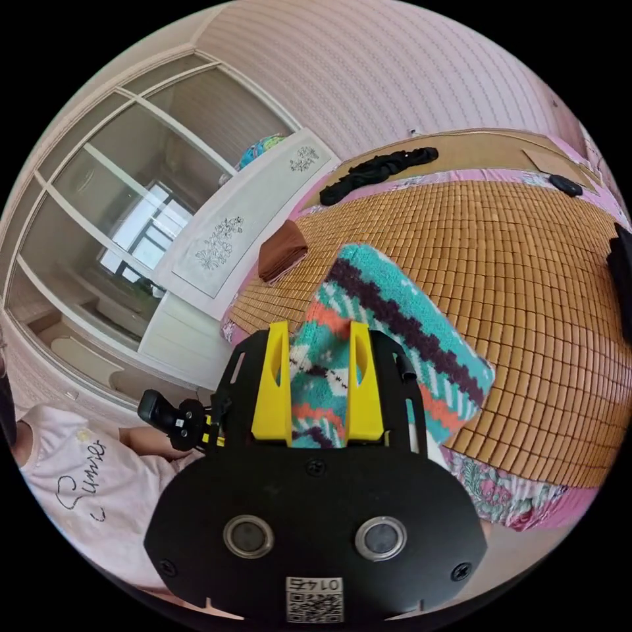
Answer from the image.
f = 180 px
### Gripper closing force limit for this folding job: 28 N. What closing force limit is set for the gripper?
The gripper's closing force limit is 28 N.

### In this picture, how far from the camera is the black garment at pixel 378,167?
approx. 30.2 in

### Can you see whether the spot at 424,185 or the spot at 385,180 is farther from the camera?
the spot at 385,180

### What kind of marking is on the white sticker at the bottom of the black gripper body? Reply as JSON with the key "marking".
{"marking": "QR code"}

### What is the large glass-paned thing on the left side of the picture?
It is a white-framed panel of glass panes, like a window or glazed partition.

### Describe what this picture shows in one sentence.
A fisheye view shows a black gripper with yellow jaws at a colourful patterned knit cloth on a bed covered with a brown woven mat, with a person in a pale shirt at the lower left.

